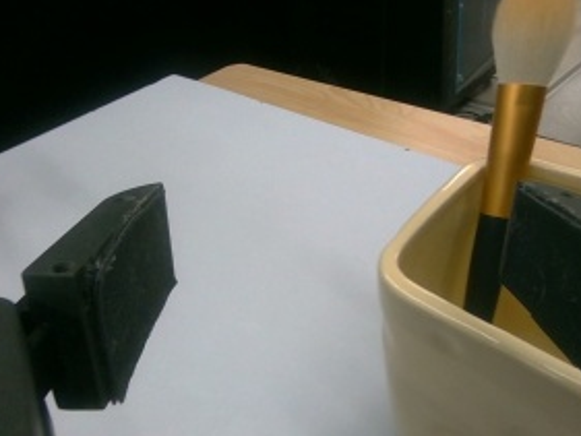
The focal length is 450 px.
<question>Would the makeup brush be farther from the viewpoint than the spot at column 185, row 114? Write 1 for yes and 0 for no. If it isn't there, say 'None'.</question>
<answer>0</answer>
<question>Figure out whether the spot at column 32, row 339 or the spot at column 373, row 199 is nearer the camera.</question>
<answer>the spot at column 32, row 339</answer>
<question>What distance separates the spot at column 402, row 166 from the camera?</question>
<answer>about 370 millimetres</answer>
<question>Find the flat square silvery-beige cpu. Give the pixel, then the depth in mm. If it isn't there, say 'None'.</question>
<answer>None</answer>
